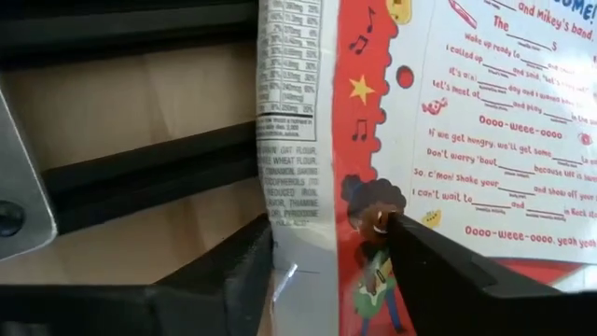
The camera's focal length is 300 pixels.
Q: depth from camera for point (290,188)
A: 90 millimetres
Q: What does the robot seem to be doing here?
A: It seems to be gripping or reaching for a printed food box.
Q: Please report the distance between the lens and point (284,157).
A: 89 millimetres
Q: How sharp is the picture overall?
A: Somewhat soft, with blurry dark gripper fingers
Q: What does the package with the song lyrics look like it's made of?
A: It looks like thin printed cardboard.
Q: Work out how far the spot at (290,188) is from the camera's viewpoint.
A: 90 millimetres
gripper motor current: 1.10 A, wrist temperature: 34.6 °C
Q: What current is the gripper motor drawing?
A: The gripper motor is drawing 1.10 A.
